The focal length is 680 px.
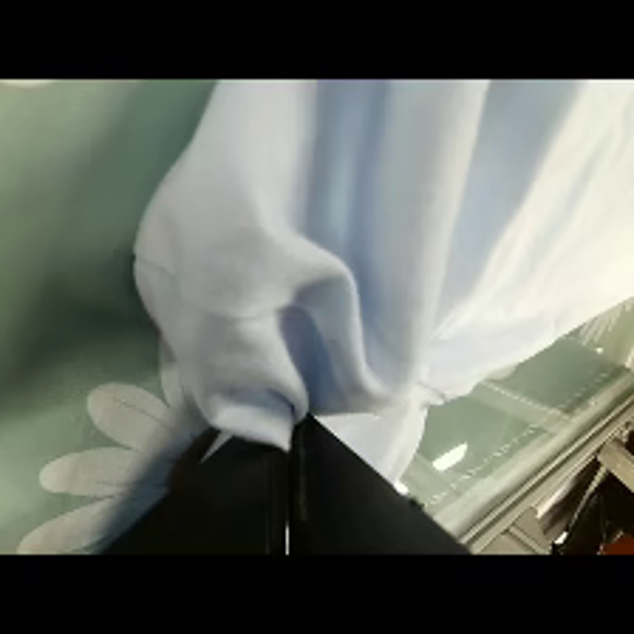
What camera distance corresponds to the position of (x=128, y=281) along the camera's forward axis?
145 millimetres

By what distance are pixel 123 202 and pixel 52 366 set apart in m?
0.04

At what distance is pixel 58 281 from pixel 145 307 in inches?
0.91

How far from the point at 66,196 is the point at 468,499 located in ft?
1.11

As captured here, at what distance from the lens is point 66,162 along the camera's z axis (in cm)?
12.5

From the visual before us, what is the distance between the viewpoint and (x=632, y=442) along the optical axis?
24.66 inches

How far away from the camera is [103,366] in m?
0.15

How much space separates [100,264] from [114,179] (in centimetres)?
1.8

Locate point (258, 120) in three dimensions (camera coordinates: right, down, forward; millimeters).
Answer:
(-8, -43, 140)

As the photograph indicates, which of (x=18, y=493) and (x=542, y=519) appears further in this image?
(x=542, y=519)

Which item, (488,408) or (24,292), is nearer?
(24,292)

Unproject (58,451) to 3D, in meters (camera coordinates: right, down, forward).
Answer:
(-0.054, 0.028, 0.155)

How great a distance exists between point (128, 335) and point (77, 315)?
0.59 inches

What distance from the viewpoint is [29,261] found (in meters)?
0.13

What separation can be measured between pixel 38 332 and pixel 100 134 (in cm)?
4.1

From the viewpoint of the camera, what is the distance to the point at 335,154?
0.515ft

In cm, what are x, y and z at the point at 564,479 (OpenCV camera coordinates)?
(22.7, 12.8, 57.4)

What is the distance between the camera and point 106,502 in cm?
17.5

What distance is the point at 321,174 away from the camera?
157 millimetres

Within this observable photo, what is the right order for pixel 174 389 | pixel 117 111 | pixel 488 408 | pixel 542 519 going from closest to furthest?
pixel 117 111
pixel 174 389
pixel 488 408
pixel 542 519

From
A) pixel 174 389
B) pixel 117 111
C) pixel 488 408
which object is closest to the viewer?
pixel 117 111

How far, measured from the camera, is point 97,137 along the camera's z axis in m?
0.12
